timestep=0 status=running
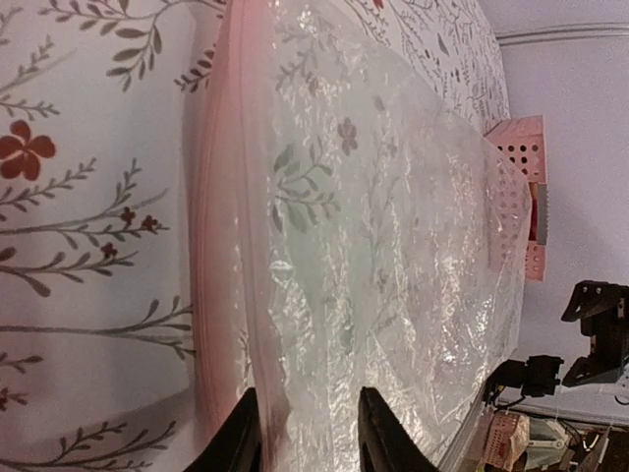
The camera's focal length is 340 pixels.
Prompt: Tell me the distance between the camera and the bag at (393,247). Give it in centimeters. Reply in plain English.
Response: 18.7 centimetres.

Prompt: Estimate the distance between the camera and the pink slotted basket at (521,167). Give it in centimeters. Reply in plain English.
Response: That's 35.1 centimetres.

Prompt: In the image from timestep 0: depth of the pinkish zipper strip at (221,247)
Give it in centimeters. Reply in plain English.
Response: Its depth is about 9.9 centimetres.

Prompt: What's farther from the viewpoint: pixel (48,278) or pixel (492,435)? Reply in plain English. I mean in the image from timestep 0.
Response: Pixel (492,435).

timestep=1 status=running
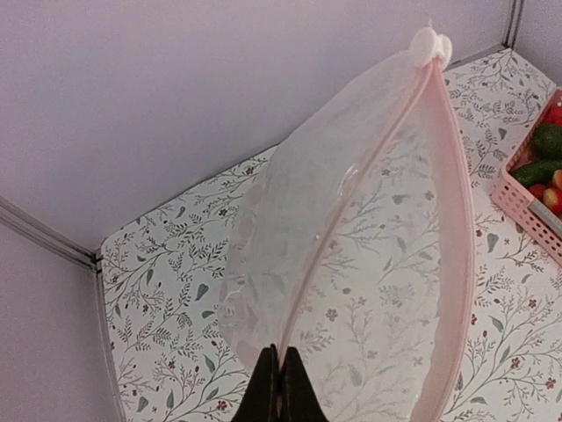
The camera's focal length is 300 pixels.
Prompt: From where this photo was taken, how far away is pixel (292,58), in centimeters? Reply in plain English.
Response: It's roughly 44.2 centimetres from the lens.

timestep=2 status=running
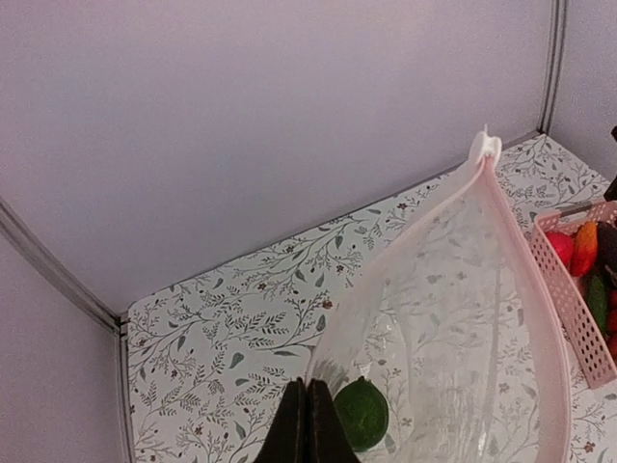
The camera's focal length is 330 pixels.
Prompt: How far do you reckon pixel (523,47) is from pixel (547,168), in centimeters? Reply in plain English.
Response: Roughly 28.3 centimetres.

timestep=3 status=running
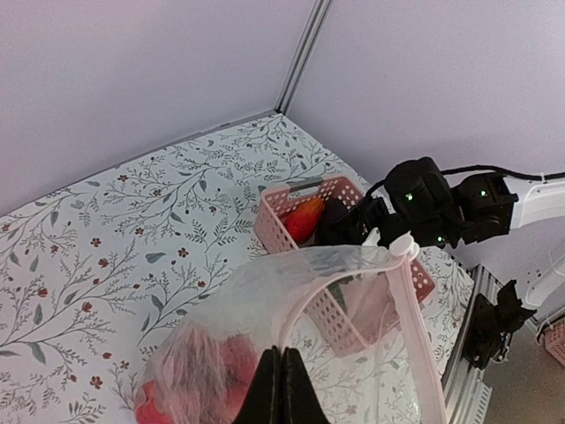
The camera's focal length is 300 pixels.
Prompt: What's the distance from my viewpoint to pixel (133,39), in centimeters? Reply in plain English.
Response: Roughly 38.5 centimetres from the viewpoint.

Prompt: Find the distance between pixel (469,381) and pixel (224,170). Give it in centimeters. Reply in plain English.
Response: Just about 65.6 centimetres.

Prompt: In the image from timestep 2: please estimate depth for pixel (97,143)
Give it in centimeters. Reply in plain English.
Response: 40.5 centimetres, roughly.

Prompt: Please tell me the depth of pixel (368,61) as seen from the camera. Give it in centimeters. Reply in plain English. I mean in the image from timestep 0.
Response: About 16.4 centimetres from the camera.

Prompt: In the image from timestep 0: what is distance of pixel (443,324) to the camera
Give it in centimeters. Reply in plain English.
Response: Somewhere near 25.4 centimetres.

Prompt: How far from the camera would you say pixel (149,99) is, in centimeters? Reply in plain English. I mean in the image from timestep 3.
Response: Around 50.0 centimetres.

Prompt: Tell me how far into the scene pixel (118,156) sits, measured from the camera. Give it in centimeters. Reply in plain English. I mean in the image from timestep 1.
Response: 45.1 centimetres or so.

